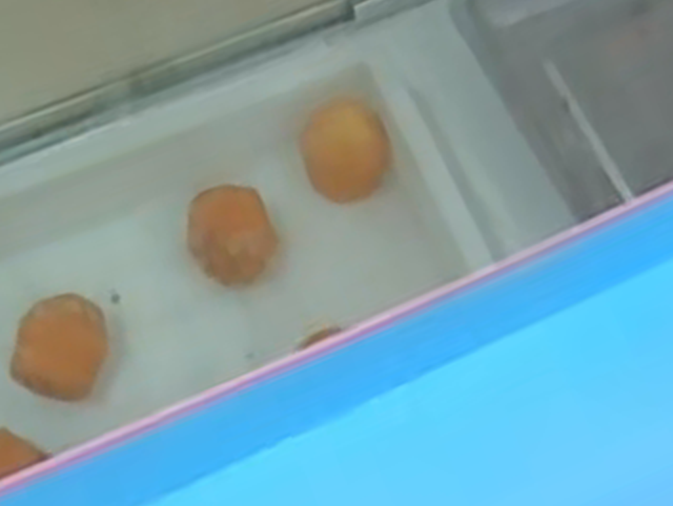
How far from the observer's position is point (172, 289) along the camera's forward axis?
87.6 centimetres

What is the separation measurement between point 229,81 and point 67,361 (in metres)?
0.246

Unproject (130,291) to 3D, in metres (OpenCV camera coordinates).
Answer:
(-0.137, 0.024, 0.873)

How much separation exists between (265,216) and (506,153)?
0.168 metres

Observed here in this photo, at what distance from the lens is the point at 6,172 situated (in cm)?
90.4

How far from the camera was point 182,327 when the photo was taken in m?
0.866

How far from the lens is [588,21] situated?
92.8 centimetres

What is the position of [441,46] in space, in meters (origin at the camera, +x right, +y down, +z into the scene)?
(0.073, -0.144, 0.901)

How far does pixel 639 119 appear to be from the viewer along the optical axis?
90.1 centimetres

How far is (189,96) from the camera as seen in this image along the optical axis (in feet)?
3.075

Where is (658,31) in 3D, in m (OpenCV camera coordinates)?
(0.232, -0.160, 0.930)

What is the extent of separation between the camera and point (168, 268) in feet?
2.892

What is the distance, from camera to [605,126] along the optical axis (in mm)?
901

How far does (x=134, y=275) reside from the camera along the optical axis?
2.885ft

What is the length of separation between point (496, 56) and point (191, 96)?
0.725 ft
